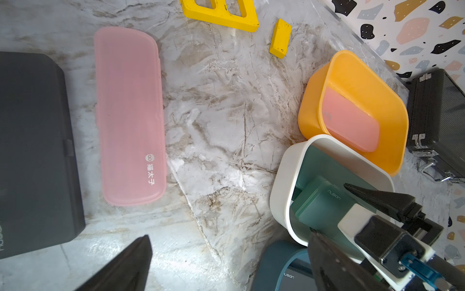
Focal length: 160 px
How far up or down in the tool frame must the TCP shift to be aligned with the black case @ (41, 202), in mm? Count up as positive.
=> -34
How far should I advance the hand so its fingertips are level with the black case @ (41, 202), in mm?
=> 68
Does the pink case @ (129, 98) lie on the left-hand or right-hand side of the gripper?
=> left
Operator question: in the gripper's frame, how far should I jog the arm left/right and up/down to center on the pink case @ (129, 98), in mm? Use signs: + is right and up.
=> [-130, 49]
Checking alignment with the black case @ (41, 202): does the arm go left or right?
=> left
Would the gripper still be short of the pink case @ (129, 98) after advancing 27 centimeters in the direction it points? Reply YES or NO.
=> NO.
